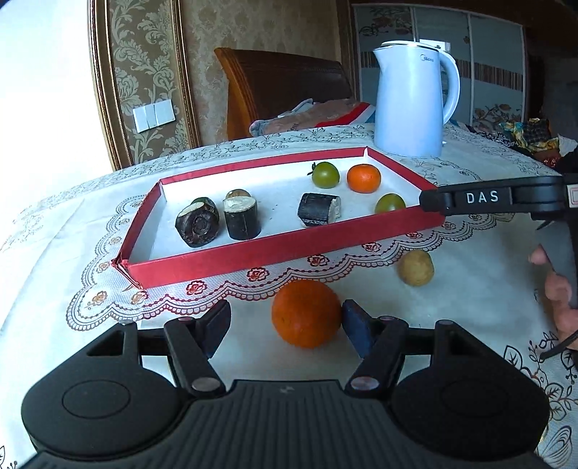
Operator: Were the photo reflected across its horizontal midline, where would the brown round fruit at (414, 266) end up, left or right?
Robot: Right
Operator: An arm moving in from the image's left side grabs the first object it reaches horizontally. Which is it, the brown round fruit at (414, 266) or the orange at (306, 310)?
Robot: The orange
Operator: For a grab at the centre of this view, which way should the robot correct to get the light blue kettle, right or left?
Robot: Right
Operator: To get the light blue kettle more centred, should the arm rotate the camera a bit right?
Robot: Yes
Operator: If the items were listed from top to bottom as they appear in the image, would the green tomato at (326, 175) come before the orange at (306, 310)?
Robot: Yes
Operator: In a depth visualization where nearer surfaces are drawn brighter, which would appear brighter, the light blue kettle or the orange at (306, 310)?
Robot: The orange
